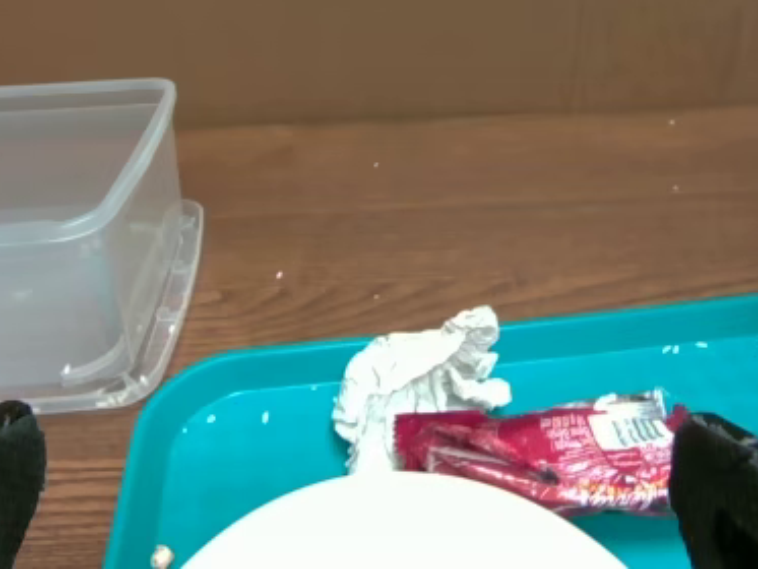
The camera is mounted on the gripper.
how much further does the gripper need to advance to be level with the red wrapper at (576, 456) Close to 129 mm.
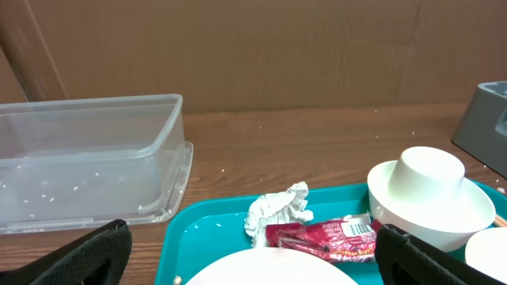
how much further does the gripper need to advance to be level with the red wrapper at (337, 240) Close to 128 mm.
